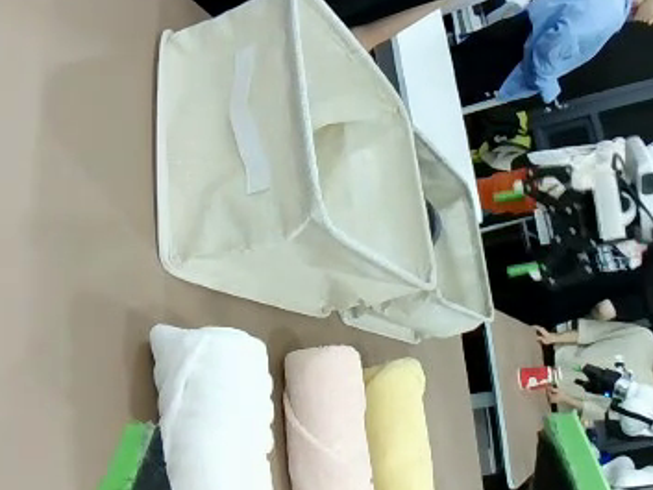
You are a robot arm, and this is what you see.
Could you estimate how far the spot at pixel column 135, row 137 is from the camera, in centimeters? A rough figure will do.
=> About 49 centimeters.
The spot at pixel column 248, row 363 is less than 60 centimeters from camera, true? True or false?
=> true
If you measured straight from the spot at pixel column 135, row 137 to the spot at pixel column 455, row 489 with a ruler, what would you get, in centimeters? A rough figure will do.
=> Roughly 78 centimeters in a straight line.
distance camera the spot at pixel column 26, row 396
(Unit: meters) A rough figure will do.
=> The camera is 0.35 meters from the spot at pixel column 26, row 396.
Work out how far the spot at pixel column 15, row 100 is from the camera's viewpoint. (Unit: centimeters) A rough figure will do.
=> Estimated at 38 centimeters.
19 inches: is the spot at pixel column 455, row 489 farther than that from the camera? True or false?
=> true
